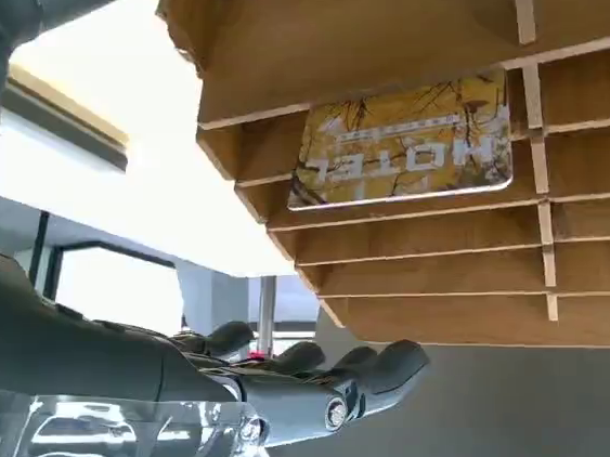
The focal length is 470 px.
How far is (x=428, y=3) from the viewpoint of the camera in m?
0.125

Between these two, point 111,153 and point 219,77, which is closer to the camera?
point 219,77

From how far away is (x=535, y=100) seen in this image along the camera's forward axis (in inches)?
4.60

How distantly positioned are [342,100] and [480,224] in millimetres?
76

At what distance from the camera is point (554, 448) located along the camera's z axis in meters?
0.282

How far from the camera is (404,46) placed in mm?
123

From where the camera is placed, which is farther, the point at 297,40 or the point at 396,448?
the point at 396,448

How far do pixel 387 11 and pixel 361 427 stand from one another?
287 mm

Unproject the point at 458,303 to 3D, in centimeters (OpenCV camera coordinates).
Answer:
(7.0, 3.5, 21.3)

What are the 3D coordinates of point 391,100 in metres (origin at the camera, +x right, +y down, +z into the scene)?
(0.023, -0.034, 0.123)

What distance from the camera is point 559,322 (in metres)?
0.192

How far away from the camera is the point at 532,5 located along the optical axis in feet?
0.331

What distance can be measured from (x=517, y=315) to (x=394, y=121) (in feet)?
0.410

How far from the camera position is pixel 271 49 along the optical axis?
5.78 inches

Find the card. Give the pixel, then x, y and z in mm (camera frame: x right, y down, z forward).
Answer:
[407, 140], at (25, -21, 113)

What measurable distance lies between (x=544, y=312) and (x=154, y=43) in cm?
22.0

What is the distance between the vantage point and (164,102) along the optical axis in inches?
11.17

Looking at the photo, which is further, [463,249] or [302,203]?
[463,249]
